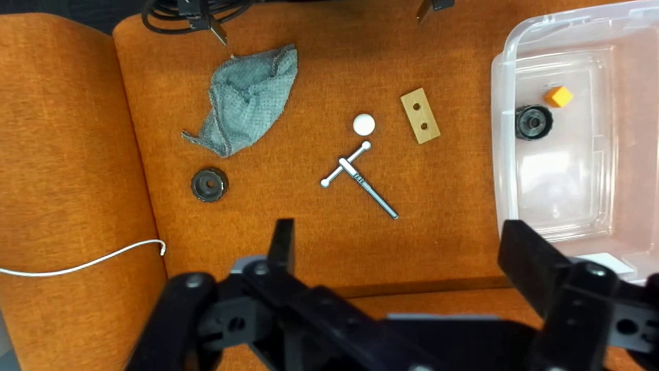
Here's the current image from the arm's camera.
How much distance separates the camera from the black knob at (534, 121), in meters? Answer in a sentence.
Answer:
The distance between the lens and the black knob at (534, 121) is 0.632 meters.
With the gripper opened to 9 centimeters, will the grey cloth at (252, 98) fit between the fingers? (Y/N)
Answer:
N
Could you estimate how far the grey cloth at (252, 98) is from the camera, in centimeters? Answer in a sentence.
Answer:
From the viewpoint of this photo, the grey cloth at (252, 98) is 63.2 centimeters away.
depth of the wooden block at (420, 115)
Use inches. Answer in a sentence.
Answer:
Relative to the camera, the wooden block at (420, 115) sits at a depth of 25.7 inches.
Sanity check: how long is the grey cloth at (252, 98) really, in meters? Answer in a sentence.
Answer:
A ruler laid along the grey cloth at (252, 98) would read about 0.201 meters.
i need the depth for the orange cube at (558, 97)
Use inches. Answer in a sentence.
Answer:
The orange cube at (558, 97) is at a depth of 24.4 inches.
